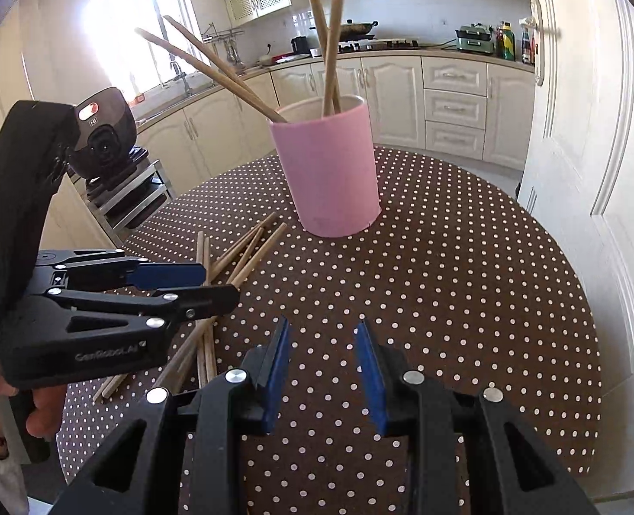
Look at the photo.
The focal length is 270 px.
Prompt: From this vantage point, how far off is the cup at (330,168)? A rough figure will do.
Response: 189 millimeters.

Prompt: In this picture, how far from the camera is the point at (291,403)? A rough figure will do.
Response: 143 millimeters.

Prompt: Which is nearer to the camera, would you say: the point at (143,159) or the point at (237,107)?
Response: The point at (143,159).

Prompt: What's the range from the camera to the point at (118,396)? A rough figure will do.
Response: 158 millimeters.

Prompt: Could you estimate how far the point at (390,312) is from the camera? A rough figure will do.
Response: 173 millimeters.

